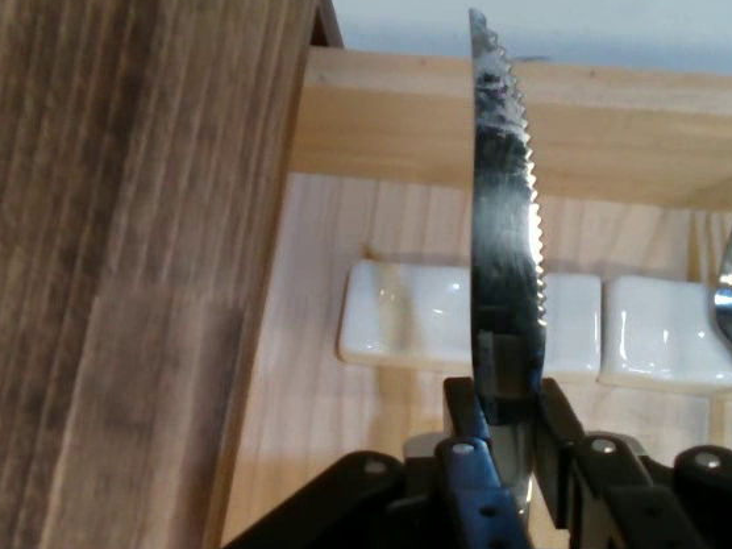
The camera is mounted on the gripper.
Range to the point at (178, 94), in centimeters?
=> 26.1 cm
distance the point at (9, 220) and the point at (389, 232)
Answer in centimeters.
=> 15.9 cm
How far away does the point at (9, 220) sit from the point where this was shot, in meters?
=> 0.257 m
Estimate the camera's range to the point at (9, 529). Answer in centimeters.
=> 23.2 cm
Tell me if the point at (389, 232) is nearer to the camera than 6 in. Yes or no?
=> no
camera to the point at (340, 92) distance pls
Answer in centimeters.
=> 28.1 cm
